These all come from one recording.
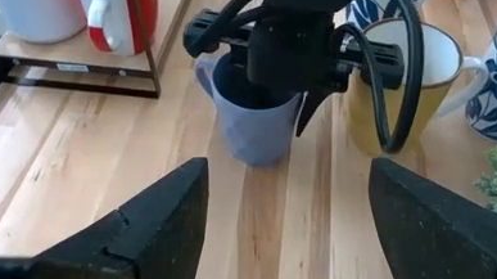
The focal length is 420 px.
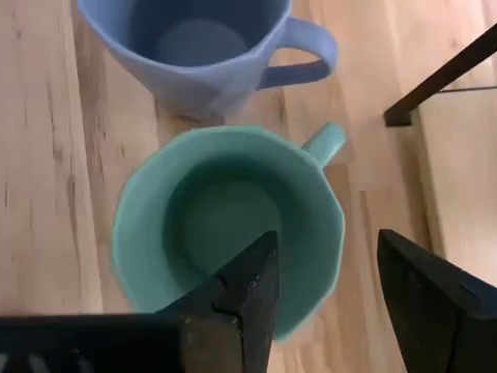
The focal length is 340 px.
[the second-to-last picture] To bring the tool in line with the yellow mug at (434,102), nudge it right.
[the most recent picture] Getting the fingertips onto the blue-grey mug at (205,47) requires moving 7 cm to the left, 6 cm up and 15 cm forward.
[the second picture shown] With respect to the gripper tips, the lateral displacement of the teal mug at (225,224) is 6 cm to the left.
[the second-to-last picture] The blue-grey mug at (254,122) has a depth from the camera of 37 cm.
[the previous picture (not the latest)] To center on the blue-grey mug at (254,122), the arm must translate left.
